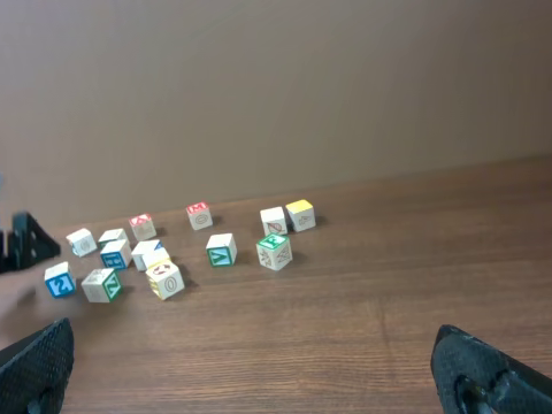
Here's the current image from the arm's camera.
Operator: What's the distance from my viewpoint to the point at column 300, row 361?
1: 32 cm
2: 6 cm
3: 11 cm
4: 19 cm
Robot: 1: 32 cm
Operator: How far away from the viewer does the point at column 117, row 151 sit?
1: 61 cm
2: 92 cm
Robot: 1: 61 cm
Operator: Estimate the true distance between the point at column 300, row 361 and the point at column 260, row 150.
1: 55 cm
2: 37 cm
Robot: 2: 37 cm
